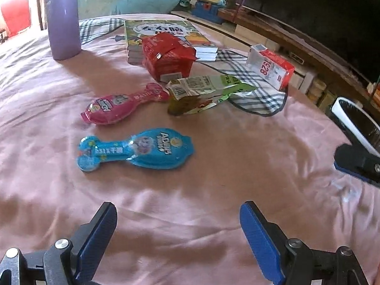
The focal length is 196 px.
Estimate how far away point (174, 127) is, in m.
0.211
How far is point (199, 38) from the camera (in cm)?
33.6
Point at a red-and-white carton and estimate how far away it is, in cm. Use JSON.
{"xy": [270, 67], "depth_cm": 29.2}
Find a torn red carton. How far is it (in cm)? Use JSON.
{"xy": [167, 58], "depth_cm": 22.4}
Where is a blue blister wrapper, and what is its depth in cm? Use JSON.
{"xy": [135, 149], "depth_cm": 17.1}
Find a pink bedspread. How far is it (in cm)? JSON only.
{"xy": [207, 189], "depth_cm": 16.9}
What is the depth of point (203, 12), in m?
1.203
